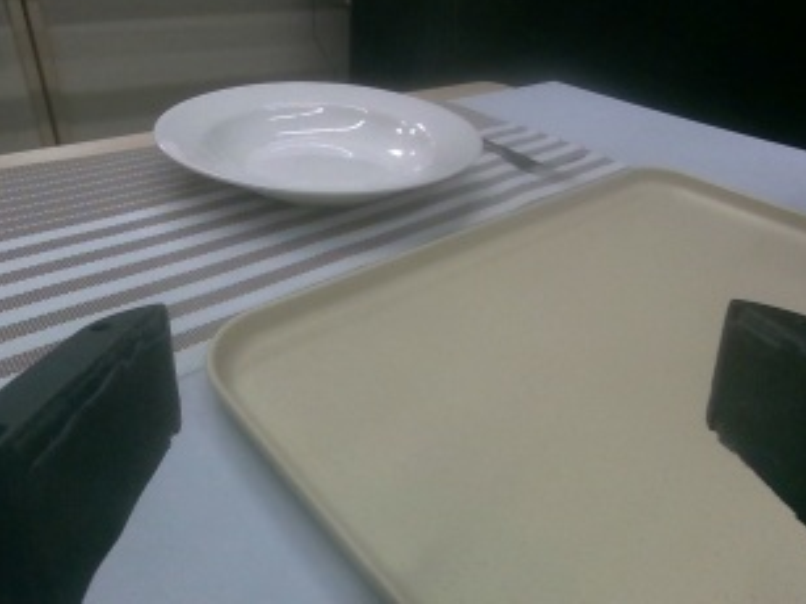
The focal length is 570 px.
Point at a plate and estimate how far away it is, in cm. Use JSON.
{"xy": [313, 143], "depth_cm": 43.2}
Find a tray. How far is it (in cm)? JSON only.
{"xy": [466, 392], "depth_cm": 22.5}
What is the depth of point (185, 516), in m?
0.174
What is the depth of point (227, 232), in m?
0.321
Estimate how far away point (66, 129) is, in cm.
138.5
